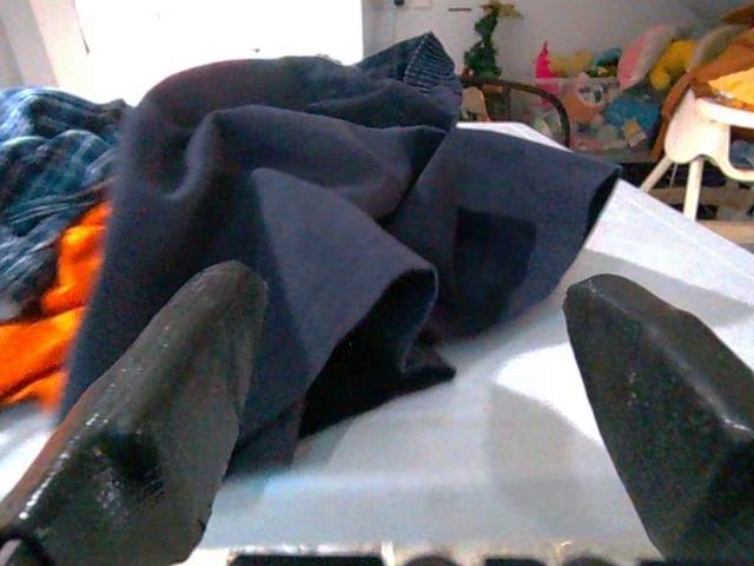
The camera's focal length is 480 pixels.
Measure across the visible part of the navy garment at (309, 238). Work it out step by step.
True size ≈ 18.5 cm
Edges: (113, 194), (550, 292)
Apparent size = √((550 - 113)² + (292 - 194)²) = 448 px
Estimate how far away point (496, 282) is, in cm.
23.2
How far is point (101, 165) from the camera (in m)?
0.293
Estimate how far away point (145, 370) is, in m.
0.063
